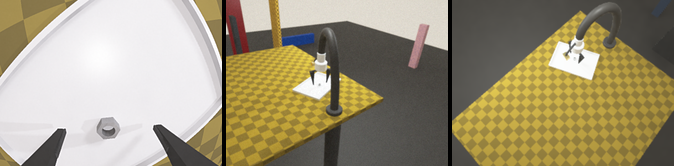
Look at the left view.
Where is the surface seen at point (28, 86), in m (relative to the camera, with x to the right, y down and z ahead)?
(-0.080, 0.006, 0.107)

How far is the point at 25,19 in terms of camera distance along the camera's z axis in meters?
0.092

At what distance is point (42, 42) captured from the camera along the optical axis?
9.6cm

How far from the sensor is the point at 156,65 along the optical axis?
0.112 m

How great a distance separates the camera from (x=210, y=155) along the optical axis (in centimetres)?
17.6

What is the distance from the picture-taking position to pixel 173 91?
121 millimetres

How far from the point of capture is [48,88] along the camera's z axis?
109mm

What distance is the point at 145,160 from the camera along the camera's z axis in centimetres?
14.6

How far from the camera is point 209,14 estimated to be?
106 millimetres

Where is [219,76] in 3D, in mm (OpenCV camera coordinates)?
(134, -3, 120)

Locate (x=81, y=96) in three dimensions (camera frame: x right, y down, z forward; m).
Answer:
(-0.026, 0.013, 0.114)

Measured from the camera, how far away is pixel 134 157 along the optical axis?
0.142 metres
